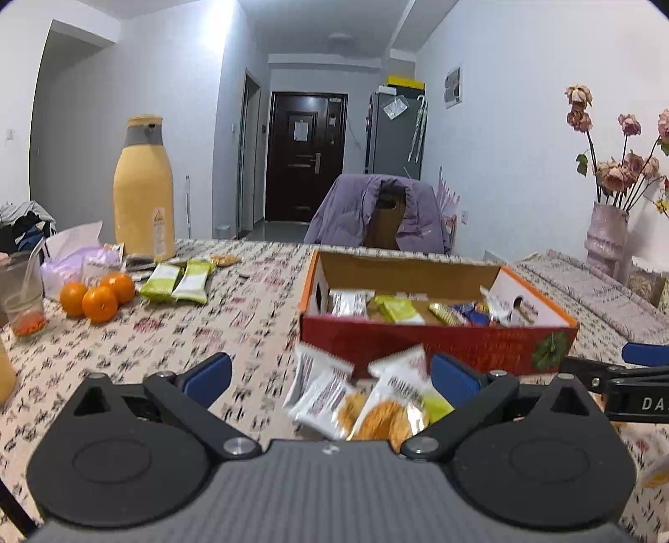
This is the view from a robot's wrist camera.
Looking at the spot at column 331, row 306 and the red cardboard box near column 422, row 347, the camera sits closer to the red cardboard box near column 422, row 347.
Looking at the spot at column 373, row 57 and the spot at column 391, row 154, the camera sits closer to the spot at column 391, row 154.
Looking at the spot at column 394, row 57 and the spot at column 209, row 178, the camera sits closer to the spot at column 209, row 178.
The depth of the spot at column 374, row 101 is 2.79 m.
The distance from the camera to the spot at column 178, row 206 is 2.62 m.
